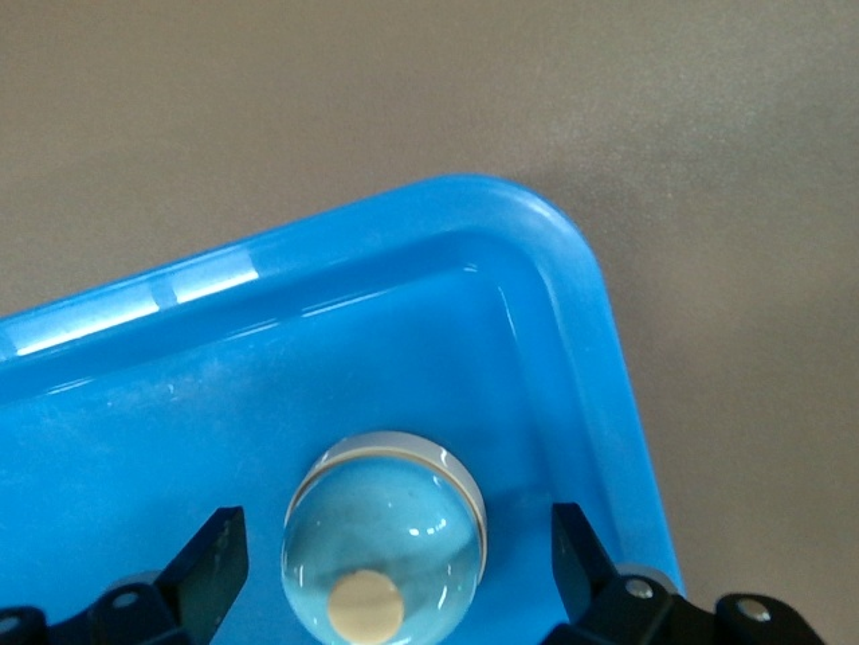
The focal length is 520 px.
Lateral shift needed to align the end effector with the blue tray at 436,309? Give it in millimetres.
right by 12 millimetres
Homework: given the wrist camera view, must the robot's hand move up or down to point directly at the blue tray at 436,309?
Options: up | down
up
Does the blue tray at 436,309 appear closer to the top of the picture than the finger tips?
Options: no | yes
yes
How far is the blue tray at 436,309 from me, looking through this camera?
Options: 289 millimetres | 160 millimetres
160 millimetres
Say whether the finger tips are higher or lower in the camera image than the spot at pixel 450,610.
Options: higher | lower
higher
